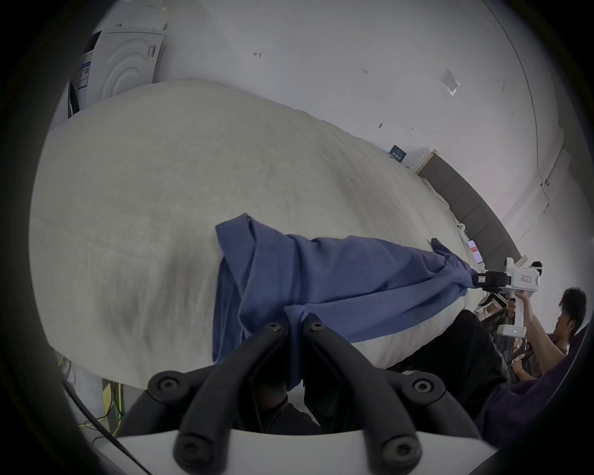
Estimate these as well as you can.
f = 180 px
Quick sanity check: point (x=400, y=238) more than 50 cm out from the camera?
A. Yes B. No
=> B
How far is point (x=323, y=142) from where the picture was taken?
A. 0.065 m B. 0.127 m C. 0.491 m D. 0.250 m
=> C
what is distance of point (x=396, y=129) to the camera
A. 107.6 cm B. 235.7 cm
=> A
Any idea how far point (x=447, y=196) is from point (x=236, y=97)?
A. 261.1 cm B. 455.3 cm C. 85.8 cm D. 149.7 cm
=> D
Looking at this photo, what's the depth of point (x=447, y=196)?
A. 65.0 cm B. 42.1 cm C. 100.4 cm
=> C
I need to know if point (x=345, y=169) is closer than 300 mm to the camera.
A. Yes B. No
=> B
